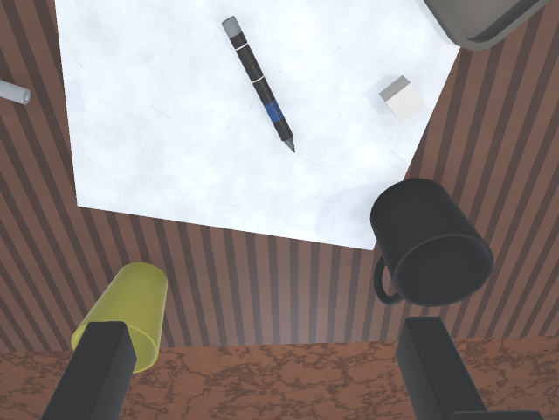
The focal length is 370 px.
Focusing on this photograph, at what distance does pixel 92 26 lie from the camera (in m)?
0.32

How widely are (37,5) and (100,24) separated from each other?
2.02 inches

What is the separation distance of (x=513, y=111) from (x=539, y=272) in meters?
0.24

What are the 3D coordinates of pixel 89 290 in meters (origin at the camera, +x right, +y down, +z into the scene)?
(-0.250, 0.105, 0.493)

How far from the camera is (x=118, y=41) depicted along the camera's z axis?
12.87 inches

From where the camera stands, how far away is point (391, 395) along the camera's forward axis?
1.77 m

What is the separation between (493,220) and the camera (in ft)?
1.45

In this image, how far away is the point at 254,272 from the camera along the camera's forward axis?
1.578 feet

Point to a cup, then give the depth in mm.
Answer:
(134,307), 400 mm

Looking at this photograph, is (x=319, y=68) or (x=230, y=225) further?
(x=230, y=225)

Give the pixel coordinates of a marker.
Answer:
(258,80)

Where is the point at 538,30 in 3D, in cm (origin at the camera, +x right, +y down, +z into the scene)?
(22.7, -15.8, 32.9)

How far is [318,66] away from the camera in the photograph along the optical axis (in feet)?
1.12

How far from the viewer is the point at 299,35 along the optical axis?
0.33 meters

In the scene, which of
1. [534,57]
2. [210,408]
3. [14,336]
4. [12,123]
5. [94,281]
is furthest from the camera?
[210,408]

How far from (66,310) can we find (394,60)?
0.51 meters

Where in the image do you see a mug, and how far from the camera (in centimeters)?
[433, 262], 41.7 centimeters

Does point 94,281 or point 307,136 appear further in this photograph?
point 94,281

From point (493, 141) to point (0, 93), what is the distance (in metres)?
0.47

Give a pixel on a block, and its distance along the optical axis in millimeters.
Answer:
(402,98), 332 millimeters

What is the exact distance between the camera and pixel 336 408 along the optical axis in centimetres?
181.8
